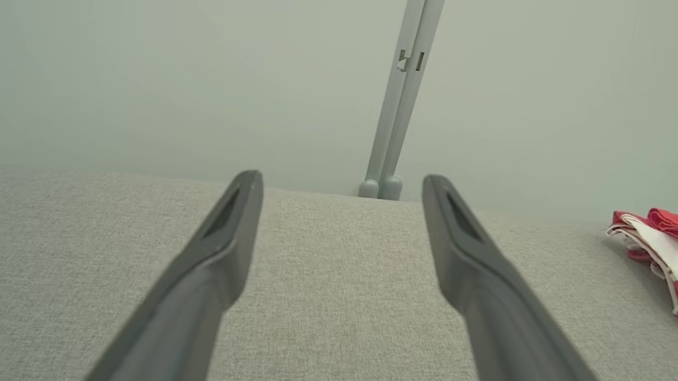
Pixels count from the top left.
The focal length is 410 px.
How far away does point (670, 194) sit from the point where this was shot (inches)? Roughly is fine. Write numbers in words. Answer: thirty-eight inches
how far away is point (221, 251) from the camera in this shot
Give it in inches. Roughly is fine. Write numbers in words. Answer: three inches
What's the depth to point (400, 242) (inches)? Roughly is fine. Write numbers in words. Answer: sixteen inches
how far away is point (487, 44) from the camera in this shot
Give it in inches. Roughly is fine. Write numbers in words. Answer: twenty-eight inches
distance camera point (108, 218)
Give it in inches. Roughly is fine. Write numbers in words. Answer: thirteen inches
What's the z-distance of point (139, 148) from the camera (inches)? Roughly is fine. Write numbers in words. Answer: twenty-seven inches
